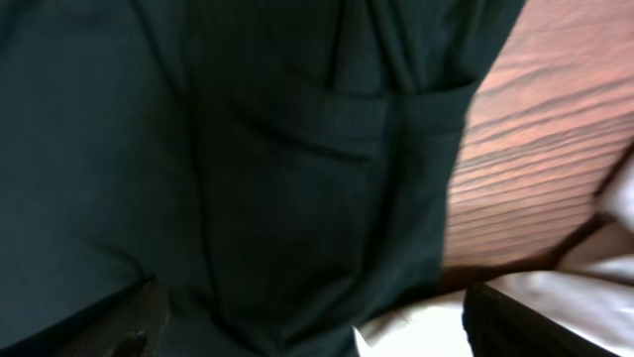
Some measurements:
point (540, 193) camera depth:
201 millimetres.
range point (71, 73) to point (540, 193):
292 millimetres.
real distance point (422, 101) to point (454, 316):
132 millimetres.
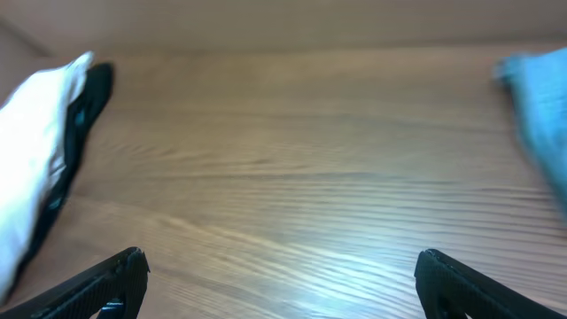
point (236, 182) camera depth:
460 millimetres.
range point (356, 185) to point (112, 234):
402 millimetres.
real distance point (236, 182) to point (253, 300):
175 millimetres.
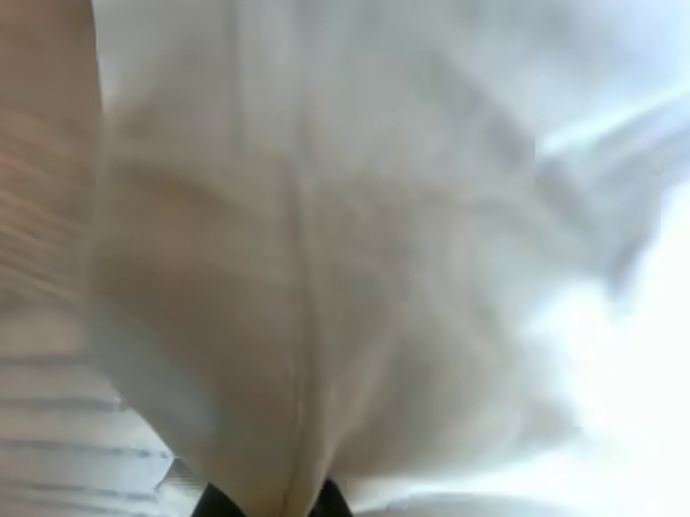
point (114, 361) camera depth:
151 millimetres.
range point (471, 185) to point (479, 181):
2 millimetres.
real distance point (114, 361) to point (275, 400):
41 millimetres.
